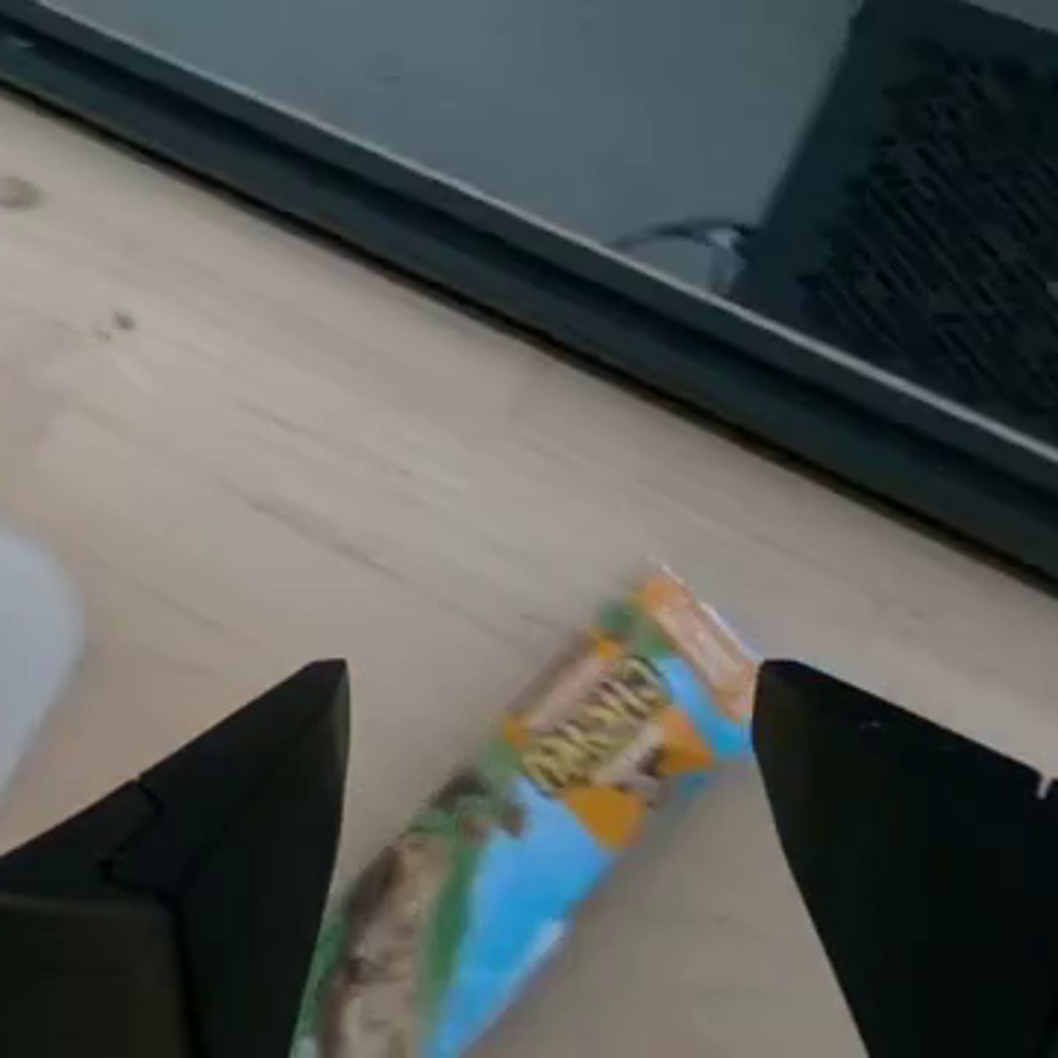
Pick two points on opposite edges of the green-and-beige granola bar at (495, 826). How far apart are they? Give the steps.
Real span ≈ 3.4 cm
Edges: (448, 782), (580, 904)
Apparent span = √((580 − 448)² + (904 − 782)²) = 180 px
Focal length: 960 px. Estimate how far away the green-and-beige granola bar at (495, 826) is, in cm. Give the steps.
Depth = focal length × real span / apparent span = 960 × 3.4 / 180 = 18.1 cm
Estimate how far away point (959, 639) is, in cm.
20.1
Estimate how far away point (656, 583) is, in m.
0.204
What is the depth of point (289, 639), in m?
0.217
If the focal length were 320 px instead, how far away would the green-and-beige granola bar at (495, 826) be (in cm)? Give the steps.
Depth = focal length × real span / apparent span = 320 × 3.4 / 180 = 6.0 cm
